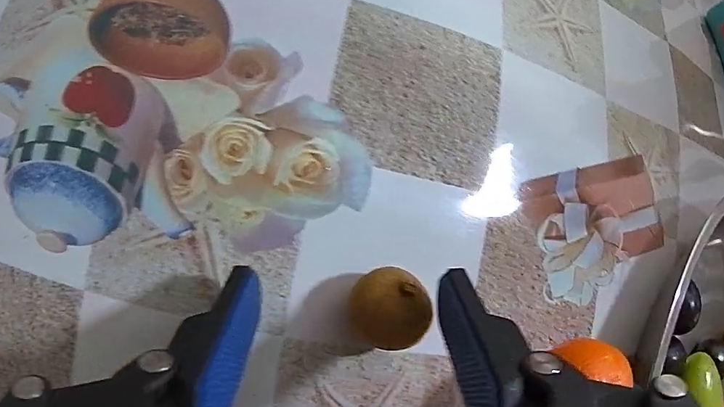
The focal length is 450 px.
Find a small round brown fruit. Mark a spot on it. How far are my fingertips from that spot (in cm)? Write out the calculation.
Where the fingertips would meet: at (343, 275), depth ≈ 13.1 cm
Small round brown fruit: at (391, 311), depth ≈ 12.2 cm
Forward = object depth - fingertip depth = 12.2 - 13.1 = -0.9 cm
Right of the fingertips ≈ 1.4 cm
Down from the fingertips ≈ 0.9 cm
Distance = √(forward² + right² + down²) = √((-0.9)² + 1.4² + 0.9²) = 1.9 cm
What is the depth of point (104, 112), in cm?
13.2
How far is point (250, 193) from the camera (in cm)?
14.0
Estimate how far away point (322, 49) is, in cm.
15.5
